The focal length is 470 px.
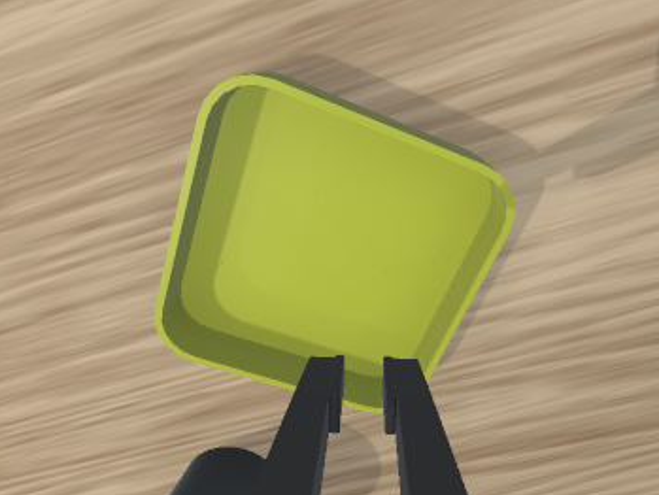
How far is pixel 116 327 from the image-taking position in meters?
0.268

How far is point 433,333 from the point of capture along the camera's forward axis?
0.240m

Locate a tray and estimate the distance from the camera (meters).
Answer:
[323,238], 0.236 meters

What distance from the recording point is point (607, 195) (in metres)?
0.220

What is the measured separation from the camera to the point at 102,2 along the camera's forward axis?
8.13 inches

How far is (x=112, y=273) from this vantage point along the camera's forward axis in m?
0.255

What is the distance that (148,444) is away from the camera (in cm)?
30.1

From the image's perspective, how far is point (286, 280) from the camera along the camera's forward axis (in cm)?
24.6
